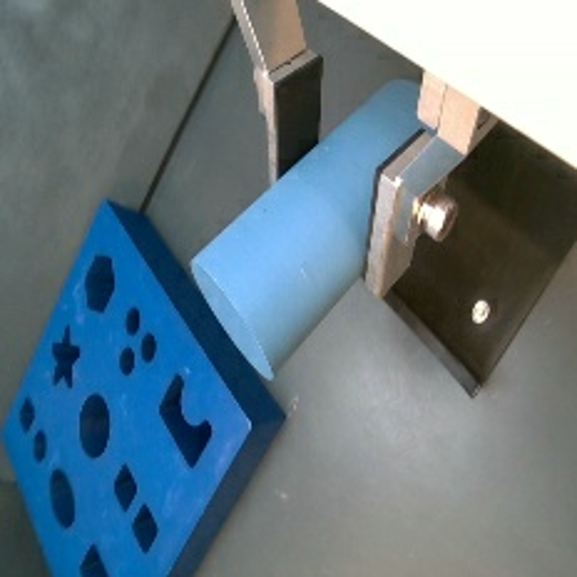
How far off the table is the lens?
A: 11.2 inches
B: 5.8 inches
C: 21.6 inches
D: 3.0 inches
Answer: A: 11.2 inches
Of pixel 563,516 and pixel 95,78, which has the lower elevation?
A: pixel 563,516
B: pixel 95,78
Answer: A: pixel 563,516
